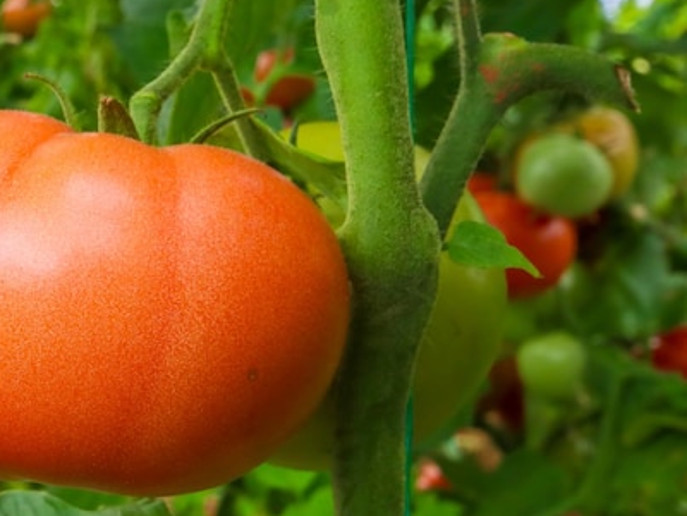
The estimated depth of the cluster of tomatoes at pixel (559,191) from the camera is 58 cm.
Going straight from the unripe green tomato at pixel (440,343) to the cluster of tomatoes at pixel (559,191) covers 21 cm.
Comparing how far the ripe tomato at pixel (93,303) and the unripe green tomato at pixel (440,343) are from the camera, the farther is the unripe green tomato.
